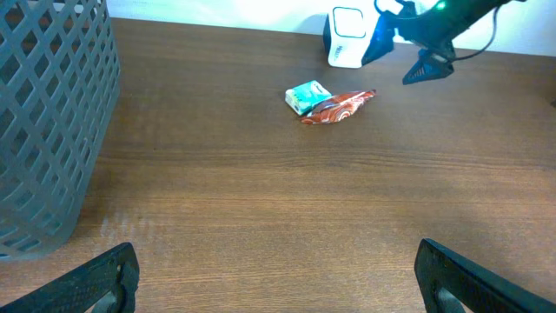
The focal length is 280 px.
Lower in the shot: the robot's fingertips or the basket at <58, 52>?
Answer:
the robot's fingertips
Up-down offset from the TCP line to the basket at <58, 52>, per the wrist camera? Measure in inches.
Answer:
1.7 up
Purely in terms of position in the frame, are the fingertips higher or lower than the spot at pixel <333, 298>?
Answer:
higher
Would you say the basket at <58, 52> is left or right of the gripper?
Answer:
left
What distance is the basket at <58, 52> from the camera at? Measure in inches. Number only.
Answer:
10.9
